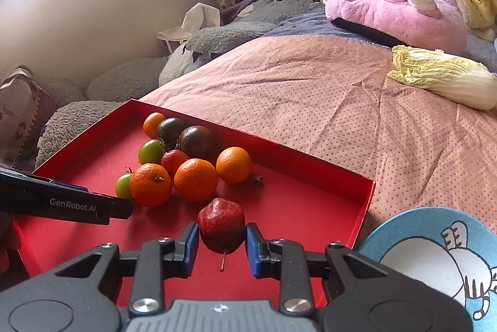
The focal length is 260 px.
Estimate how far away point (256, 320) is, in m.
0.051
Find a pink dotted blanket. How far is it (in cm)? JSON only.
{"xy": [308, 90], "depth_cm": 34.2}
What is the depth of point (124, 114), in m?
0.350
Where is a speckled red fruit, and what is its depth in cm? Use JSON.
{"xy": [221, 224], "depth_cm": 13.0}
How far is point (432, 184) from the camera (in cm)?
20.3
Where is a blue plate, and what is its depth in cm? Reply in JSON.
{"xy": [428, 262], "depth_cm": 15.4}
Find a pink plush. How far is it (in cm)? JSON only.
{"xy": [394, 4], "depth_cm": 35.4}
